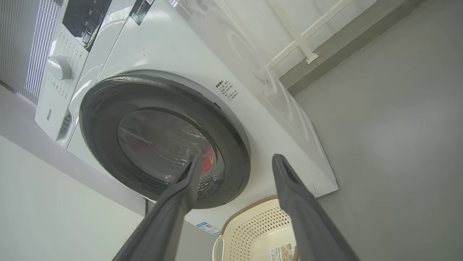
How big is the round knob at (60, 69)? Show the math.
Actual size ~ 5.3 cm
Edges: (56, 55), (63, 79)
Size in the image = sqrt((63 - 56)**2 + (79 - 55)**2) = 25 px
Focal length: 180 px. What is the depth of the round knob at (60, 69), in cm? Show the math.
Distance from the camera = focal length * actual size / size in the image = 180 * 5.3 / 25 = 38.2 cm
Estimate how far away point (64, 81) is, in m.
0.438
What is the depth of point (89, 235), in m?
1.599
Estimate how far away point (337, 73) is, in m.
1.003
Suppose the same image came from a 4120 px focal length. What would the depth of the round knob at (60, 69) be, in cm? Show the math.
Distance from the camera = focal length * actual size / size in the image = 4120 * 5.3 / 25 = 873.4 cm
